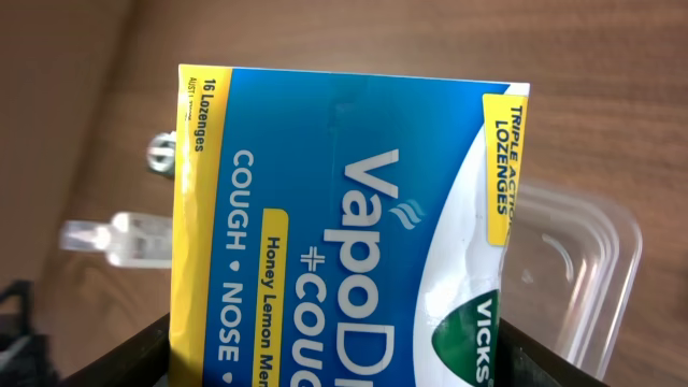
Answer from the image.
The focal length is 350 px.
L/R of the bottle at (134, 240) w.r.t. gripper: left
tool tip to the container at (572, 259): 20.1 cm
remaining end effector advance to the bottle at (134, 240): 25.8 cm
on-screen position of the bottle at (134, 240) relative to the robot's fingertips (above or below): above
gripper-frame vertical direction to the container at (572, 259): down
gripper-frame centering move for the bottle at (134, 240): 23.3 cm left / 13.9 cm down
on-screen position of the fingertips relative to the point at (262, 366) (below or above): above
